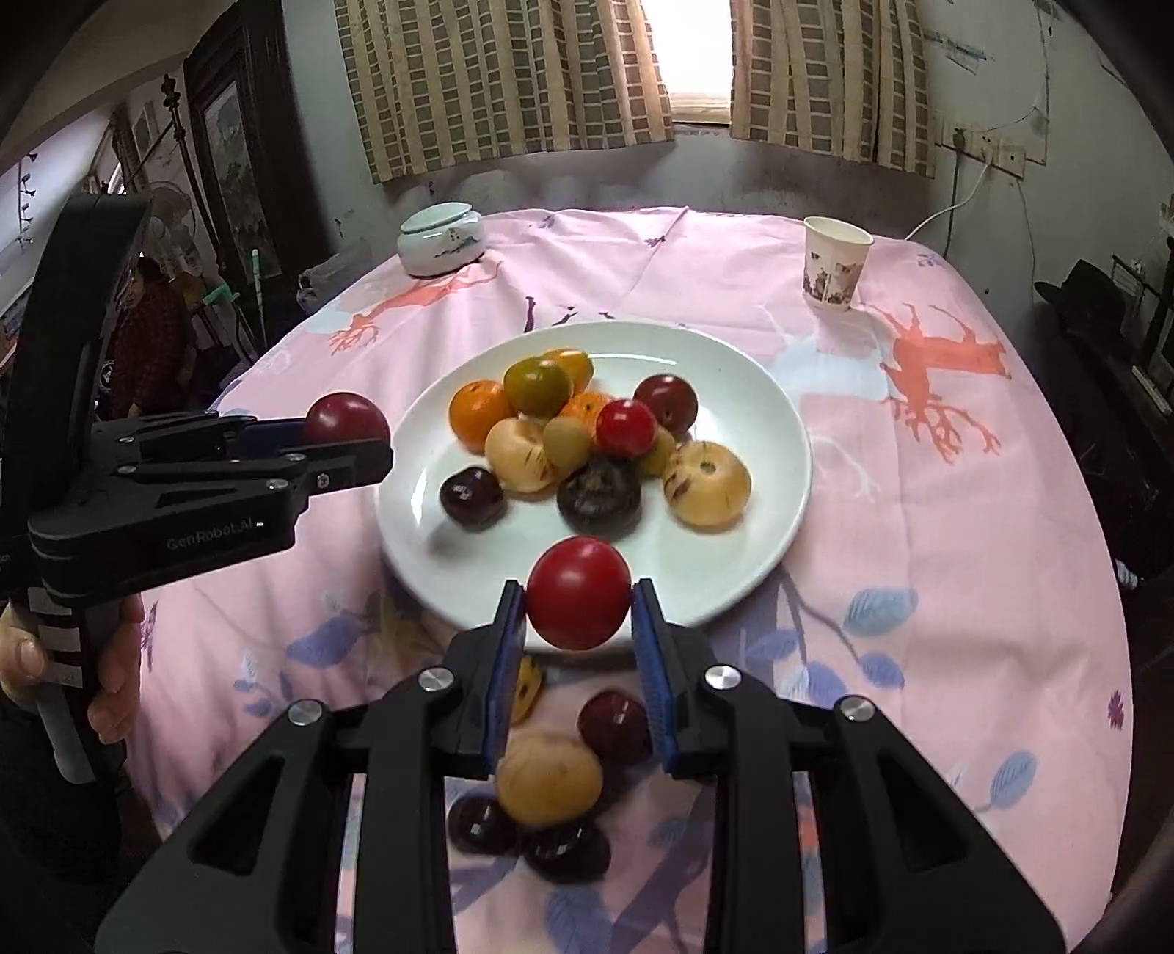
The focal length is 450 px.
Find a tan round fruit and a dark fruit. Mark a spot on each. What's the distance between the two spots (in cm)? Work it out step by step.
Tan round fruit: pixel (548, 783), depth ≈ 13.6 cm
Dark fruit: pixel (601, 494), depth ≈ 23.1 cm
Gap in the image plane ≈ 10.4 cm
Depth gap = 23.1 − 13.6 = 9.5 cm
Distance = √(gap in the image plane² + depth gap²) = √(10.4² + 9.5²) = 14.1 cm
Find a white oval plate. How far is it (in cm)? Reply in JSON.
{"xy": [454, 568], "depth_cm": 23.7}
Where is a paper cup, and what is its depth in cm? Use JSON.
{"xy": [837, 246], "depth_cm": 32.6}
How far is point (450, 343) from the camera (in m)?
0.41
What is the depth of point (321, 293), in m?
1.00
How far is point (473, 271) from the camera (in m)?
0.56
